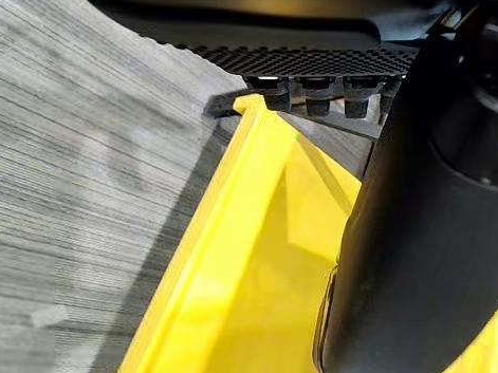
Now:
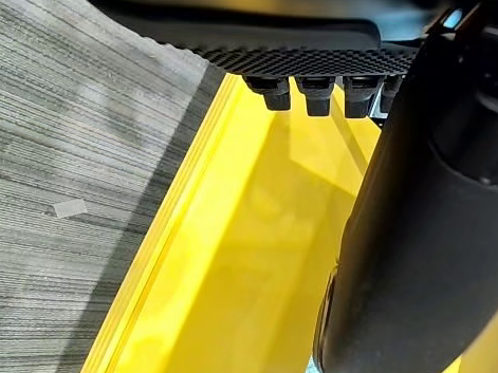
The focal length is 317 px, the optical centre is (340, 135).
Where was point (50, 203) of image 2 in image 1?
[27, 313]
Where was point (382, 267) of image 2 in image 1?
on the gripper
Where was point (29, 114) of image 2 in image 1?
[10, 218]
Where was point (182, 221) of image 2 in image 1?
[172, 327]
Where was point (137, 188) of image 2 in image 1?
[124, 285]
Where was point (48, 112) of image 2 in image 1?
[30, 213]
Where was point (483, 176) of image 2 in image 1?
on the gripper
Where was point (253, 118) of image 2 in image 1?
[248, 203]
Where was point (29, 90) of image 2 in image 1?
[11, 192]
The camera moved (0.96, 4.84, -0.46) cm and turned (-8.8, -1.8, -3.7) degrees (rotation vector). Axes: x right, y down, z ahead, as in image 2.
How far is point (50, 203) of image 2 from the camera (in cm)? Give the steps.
Match in image 1: (27, 313)
Lens distortion: too large to triangulate
Depth by eye ≈ 49.9 cm
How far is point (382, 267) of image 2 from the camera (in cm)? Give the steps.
Match in image 1: it moves with the camera, so can't triangulate
Depth by eye ≈ 7.8 cm
